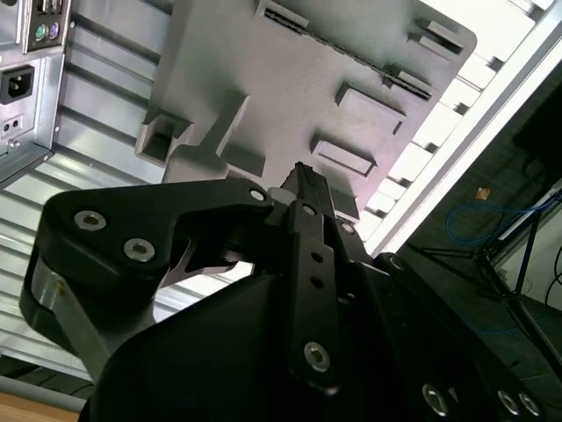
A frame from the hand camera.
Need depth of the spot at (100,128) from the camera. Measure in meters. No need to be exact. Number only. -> 0.32
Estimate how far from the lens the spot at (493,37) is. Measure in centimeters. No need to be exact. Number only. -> 26
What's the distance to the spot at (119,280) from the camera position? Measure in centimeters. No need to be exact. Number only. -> 7
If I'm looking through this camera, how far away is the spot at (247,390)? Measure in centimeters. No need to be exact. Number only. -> 6
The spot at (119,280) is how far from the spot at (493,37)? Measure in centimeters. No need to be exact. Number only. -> 31
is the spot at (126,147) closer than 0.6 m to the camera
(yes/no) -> yes
